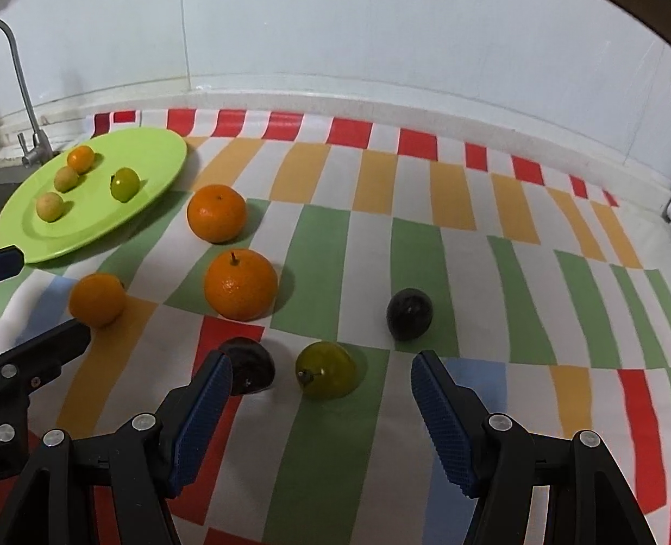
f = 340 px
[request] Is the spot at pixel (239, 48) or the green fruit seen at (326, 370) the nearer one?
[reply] green fruit seen at (326, 370)
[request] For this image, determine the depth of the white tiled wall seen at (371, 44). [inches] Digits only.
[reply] 11.4
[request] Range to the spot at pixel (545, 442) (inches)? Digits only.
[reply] 2.7
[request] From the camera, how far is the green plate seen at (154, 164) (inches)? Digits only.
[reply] 10.8
